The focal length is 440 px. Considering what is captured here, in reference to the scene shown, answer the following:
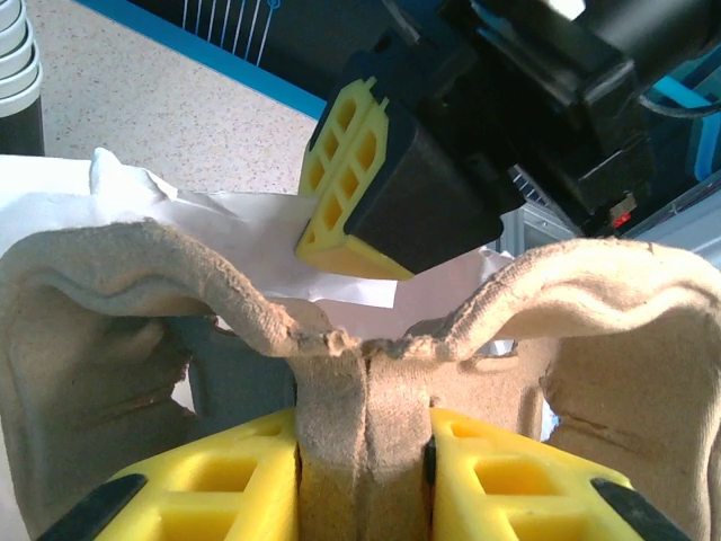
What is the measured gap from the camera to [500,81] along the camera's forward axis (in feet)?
0.36

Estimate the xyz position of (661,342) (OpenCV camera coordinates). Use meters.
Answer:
(0.079, 0.019, 0.114)

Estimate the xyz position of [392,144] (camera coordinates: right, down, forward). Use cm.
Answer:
(0.9, -3.3, 11.6)

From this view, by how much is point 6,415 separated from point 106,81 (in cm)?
51.9

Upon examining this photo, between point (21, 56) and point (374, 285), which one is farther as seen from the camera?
point (21, 56)

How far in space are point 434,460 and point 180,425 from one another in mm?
81

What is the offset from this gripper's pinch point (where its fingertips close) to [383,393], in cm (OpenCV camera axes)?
(0.3, -1.4, -2.0)

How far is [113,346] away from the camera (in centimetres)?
10.7

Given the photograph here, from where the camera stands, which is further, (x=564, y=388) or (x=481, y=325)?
(x=564, y=388)

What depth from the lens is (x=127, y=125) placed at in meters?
0.48

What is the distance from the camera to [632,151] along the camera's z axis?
0.10 meters

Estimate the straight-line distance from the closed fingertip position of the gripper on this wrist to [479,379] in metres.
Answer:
0.04

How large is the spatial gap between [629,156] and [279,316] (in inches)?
3.34

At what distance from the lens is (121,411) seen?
11.5cm

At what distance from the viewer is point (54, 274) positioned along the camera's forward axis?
85 mm

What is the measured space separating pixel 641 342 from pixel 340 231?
89mm

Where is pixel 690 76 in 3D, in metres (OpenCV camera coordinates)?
(0.409, -0.240, 0.539)

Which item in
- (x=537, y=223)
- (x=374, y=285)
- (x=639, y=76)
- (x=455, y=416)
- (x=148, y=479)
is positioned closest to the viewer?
(x=148, y=479)

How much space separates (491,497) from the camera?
0.06 metres

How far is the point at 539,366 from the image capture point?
0.14 m

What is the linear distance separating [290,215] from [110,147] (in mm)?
407

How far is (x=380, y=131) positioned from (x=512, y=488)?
0.301 ft

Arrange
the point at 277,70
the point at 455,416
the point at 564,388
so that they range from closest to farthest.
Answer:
the point at 455,416
the point at 564,388
the point at 277,70

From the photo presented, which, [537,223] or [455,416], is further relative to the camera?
[537,223]

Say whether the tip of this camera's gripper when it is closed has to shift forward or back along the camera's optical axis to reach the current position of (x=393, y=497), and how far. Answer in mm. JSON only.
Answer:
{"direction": "back", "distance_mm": 23}

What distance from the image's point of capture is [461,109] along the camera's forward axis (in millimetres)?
112

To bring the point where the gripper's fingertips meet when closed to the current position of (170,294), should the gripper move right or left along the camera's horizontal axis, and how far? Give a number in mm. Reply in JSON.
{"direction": "left", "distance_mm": 37}
